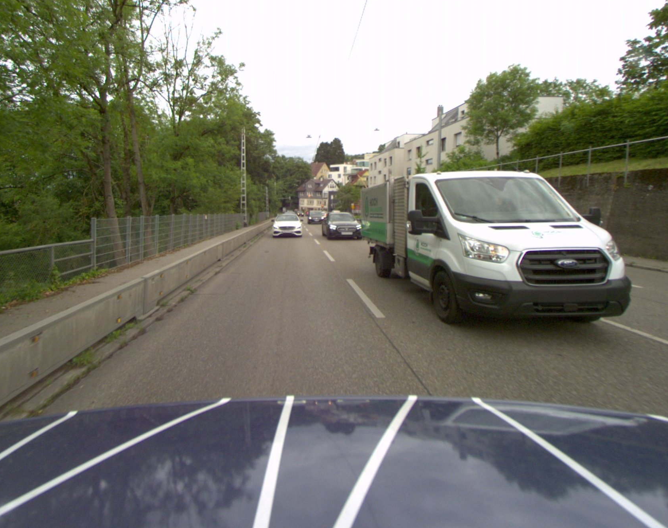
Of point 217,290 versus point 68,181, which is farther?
point 68,181

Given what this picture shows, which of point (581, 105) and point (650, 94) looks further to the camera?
point (581, 105)

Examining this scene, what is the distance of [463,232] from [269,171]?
40576mm

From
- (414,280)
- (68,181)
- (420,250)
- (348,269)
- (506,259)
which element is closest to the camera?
(506,259)

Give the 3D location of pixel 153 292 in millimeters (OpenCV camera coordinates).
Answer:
(-2870, 450, 5519)

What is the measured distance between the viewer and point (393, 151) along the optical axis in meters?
58.6

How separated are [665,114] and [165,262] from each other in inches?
759

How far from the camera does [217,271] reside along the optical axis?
9724 mm

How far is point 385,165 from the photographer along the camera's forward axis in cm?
6461

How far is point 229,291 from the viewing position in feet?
25.4

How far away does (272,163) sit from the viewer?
130ft

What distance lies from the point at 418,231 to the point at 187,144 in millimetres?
16745

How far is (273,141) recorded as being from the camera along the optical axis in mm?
40095

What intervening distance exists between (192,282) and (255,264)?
3.44m

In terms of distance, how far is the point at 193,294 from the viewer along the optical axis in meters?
7.19

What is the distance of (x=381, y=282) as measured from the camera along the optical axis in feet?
28.8

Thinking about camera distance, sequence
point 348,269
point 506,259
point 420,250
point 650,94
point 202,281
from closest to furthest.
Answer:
point 506,259 < point 420,250 < point 202,281 < point 348,269 < point 650,94

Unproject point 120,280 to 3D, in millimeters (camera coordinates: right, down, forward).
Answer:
(-4856, 401, 7809)

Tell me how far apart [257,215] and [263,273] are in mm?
34026

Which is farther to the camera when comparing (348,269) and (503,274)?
(348,269)

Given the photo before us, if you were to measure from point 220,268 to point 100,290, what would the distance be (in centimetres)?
350

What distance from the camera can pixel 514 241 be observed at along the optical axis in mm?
5498

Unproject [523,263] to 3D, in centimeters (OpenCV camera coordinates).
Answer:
(255, -4, 537)
